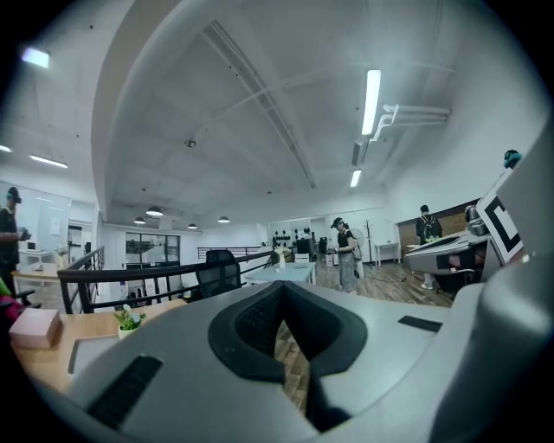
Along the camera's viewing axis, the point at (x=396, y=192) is 353.0 cm out.
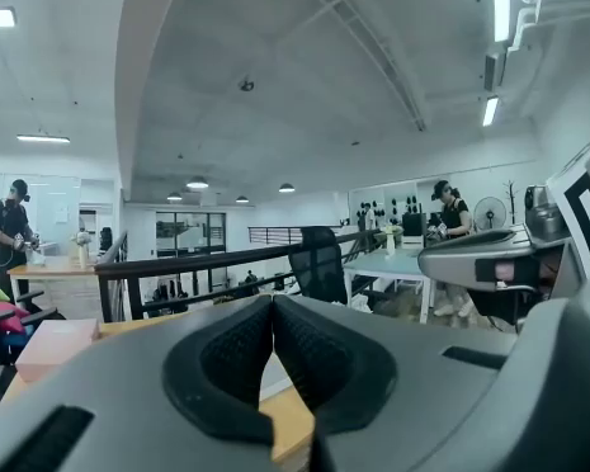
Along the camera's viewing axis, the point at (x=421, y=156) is 472.8 cm out.
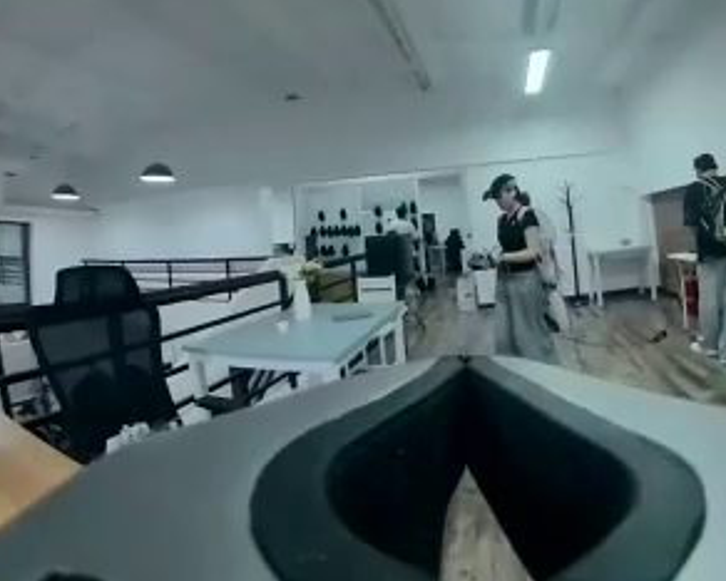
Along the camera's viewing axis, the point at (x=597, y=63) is 347.0 cm out.
